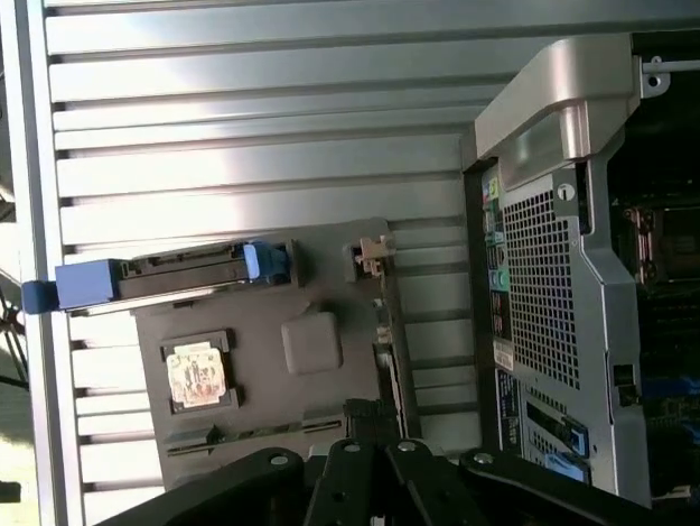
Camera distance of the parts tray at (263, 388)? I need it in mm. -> 359
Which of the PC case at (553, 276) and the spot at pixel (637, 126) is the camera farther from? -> spot at pixel (637, 126)
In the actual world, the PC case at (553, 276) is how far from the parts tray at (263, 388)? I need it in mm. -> 236
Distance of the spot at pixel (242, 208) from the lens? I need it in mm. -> 370
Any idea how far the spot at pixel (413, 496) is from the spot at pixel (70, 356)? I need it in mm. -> 373
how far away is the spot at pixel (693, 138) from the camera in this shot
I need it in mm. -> 363
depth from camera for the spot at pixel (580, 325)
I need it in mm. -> 228
